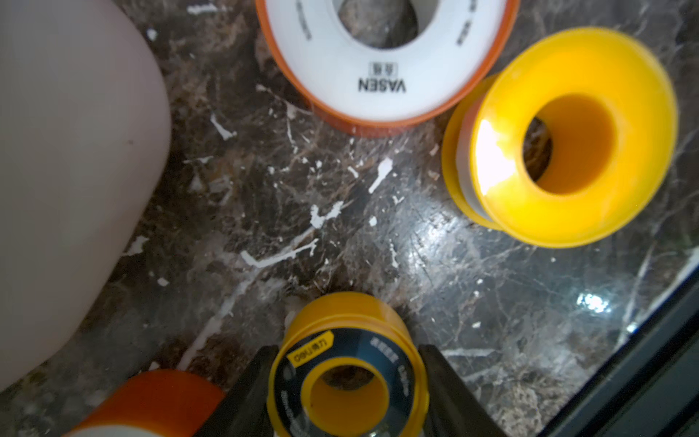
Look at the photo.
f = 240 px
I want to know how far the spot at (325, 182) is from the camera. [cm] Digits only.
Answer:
9.8
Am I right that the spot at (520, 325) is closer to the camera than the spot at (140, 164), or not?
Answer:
No.
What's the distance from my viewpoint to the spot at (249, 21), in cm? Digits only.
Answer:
9.0
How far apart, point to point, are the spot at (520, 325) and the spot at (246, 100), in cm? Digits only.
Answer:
14.4
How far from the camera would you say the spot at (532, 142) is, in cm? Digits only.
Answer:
9.6
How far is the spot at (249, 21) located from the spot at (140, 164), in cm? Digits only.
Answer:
6.1
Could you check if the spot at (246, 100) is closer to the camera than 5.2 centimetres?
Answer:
No.
